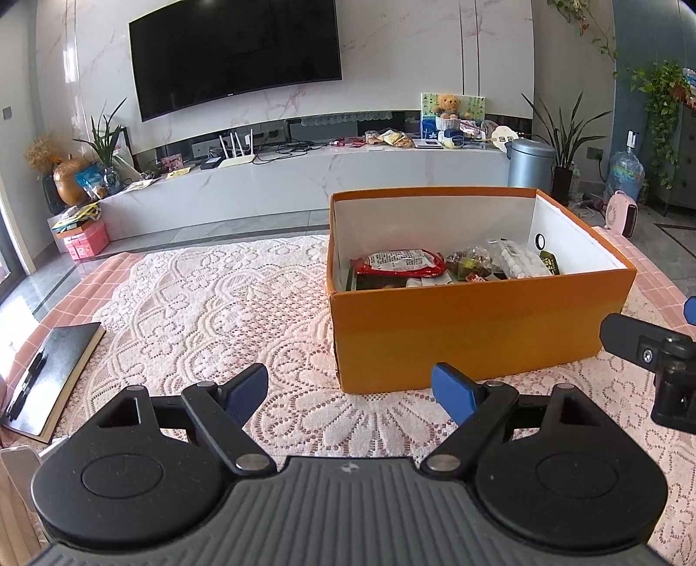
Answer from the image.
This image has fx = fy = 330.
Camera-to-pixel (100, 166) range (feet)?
5.0
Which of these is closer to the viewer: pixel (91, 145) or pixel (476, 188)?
pixel (476, 188)
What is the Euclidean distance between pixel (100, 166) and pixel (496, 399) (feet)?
7.7
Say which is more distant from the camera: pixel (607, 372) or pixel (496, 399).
pixel (607, 372)
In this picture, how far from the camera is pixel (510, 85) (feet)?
4.8
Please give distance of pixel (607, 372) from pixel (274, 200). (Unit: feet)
5.4
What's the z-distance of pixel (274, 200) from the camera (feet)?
5.4
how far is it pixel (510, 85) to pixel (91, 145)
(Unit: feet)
8.6
